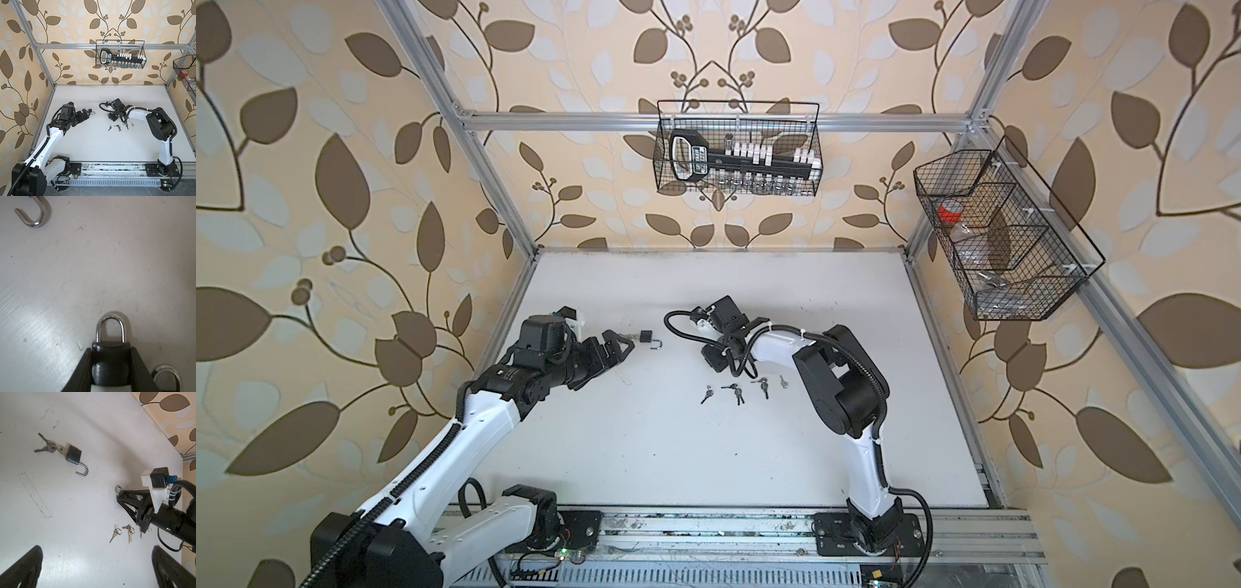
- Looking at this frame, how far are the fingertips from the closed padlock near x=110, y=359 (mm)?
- ~10mm
